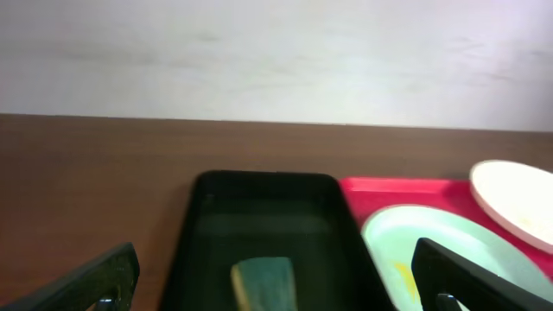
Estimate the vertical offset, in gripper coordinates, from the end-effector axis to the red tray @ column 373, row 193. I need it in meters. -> Down: 0.166 meters.
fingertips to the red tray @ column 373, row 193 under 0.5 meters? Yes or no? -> Yes.
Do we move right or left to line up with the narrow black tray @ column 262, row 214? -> Left.
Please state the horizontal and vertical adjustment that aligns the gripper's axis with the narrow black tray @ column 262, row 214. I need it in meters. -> Left: 0.020 meters; down: 0.155 meters.
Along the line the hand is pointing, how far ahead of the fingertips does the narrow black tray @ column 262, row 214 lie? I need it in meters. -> Around 0.220 meters.
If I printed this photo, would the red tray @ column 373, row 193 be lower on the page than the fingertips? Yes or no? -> No.
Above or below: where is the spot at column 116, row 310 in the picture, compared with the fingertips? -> Below.
